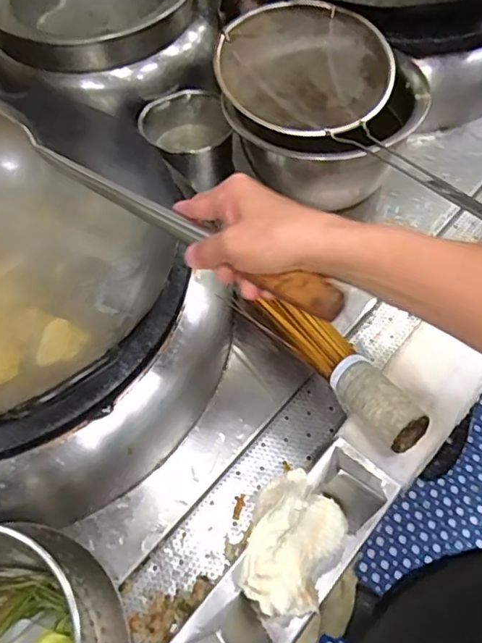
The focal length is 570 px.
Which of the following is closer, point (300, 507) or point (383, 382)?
point (300, 507)

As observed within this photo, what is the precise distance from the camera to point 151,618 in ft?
1.789

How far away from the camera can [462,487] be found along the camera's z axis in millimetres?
562

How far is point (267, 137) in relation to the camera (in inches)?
27.68

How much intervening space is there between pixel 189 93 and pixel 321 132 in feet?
0.818

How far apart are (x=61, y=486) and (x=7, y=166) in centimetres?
37.0

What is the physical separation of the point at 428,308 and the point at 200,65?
0.649 m

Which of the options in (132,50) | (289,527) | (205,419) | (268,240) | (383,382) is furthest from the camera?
(132,50)

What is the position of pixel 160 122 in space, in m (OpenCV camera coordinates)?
(-0.124, -0.309, 0.882)

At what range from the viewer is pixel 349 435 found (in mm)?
581

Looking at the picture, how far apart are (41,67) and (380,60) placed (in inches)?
19.04

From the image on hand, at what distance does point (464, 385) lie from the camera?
600 mm

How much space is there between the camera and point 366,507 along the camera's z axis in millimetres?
515

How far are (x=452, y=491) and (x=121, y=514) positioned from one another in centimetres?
33.9

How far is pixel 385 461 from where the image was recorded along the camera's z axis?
1.868ft

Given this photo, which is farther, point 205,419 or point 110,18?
point 110,18

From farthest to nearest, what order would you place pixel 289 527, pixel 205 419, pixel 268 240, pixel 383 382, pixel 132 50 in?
pixel 132 50, pixel 205 419, pixel 383 382, pixel 289 527, pixel 268 240

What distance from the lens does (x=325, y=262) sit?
1.346 ft

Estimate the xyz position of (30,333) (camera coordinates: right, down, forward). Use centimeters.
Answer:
(-21.6, 1.2, 59.2)

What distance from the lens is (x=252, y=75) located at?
0.767m

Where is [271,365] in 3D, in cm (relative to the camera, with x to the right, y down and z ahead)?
(3.7, 5.3, 69.0)

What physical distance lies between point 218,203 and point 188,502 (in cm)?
32.8
